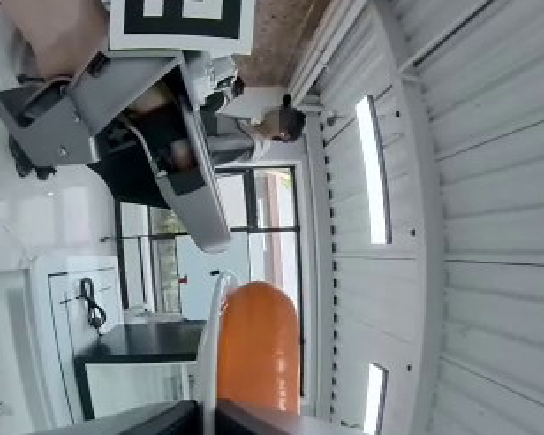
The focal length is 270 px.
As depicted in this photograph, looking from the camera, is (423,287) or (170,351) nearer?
(170,351)

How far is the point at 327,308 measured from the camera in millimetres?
3610

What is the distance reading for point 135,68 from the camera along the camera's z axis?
0.114 metres

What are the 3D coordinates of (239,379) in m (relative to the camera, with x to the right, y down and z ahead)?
(-0.012, 0.072, 0.106)

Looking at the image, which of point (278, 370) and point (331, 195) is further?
point (331, 195)

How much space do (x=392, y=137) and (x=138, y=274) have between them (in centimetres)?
295.6

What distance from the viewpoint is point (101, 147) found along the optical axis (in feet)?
0.508

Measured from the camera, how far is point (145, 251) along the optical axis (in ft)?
9.377

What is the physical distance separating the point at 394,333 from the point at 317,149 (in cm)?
256.7

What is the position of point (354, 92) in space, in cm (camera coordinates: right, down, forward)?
(92.7, -136.7, 296.5)

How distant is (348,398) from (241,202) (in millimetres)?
2996

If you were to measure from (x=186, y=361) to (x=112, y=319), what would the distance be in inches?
18.62

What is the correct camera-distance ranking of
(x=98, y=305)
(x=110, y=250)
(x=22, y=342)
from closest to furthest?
(x=22, y=342) → (x=98, y=305) → (x=110, y=250)

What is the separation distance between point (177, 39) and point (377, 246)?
2864 mm

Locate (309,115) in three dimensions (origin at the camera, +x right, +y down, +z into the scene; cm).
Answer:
(57.3, -146.5, 395.6)

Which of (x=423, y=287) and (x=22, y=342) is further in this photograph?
(x=423, y=287)

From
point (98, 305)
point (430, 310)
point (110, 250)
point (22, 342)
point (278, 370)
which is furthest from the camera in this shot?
point (110, 250)

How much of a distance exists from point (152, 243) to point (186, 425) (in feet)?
10.401

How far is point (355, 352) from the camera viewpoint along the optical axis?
2.995 meters

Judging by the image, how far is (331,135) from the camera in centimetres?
361.1

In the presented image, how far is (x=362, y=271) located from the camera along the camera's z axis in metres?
2.966

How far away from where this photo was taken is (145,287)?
276.7 centimetres

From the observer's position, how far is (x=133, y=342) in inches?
25.16
